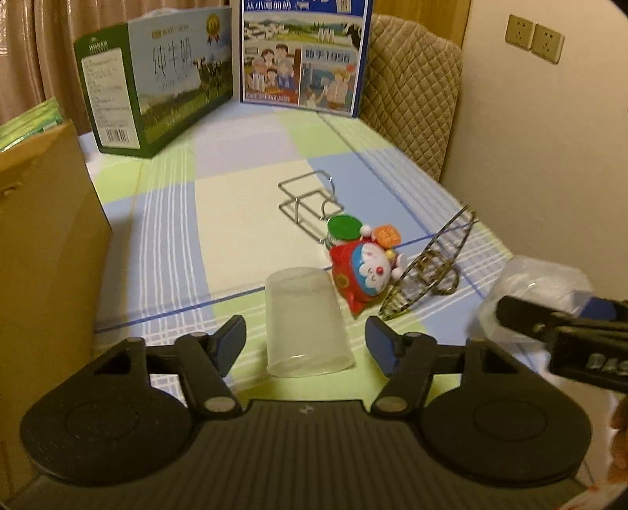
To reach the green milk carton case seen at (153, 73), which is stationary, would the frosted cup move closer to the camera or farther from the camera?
Farther.

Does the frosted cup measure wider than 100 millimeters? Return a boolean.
False

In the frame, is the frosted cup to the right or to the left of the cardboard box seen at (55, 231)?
Right.

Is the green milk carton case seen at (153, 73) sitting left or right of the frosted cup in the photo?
Left.

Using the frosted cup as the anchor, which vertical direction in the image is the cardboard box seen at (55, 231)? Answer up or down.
Up.

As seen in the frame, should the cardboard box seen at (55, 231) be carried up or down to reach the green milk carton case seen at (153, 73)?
Up.

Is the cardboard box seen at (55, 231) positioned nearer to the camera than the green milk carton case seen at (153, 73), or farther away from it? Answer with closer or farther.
Closer.

